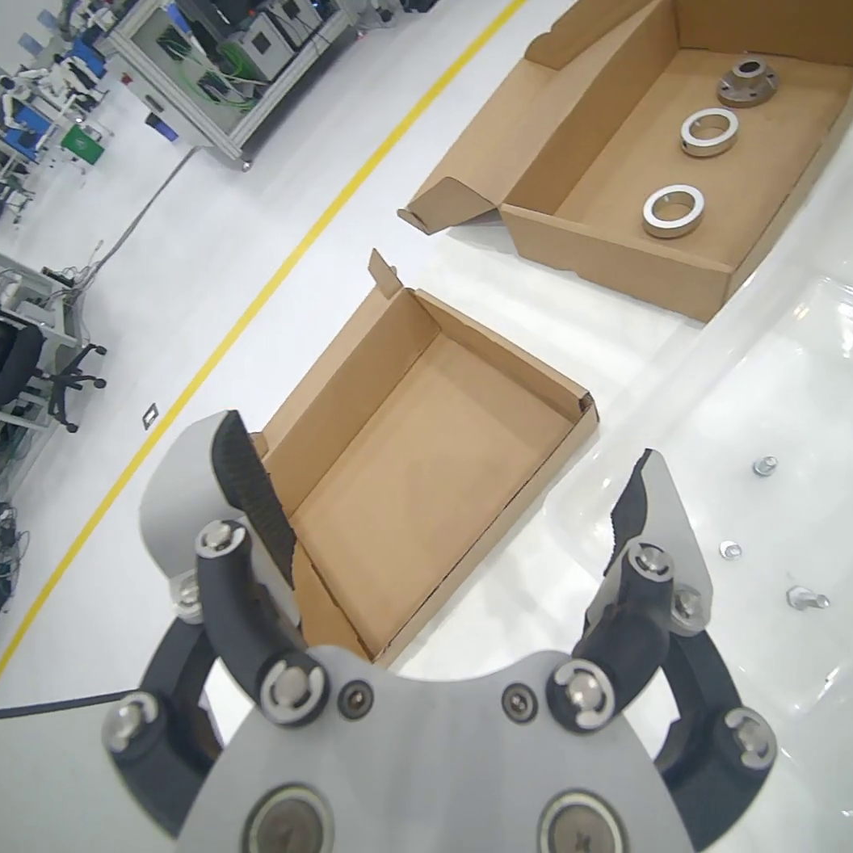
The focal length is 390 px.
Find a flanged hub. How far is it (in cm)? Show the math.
Pixel: (748, 82)
Edges: (726, 105), (768, 67)
Span in pixels = sqrt((768 - 726)^2 + (105 - 67)^2) = 57 px
Actual span ≈ 5.0 cm
Depth = focal length * actual span / span in pixels = 390 * 5.0 / 57 = 34.2 cm
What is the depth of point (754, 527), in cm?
25.6
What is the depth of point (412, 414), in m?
0.42
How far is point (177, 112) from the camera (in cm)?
217.8
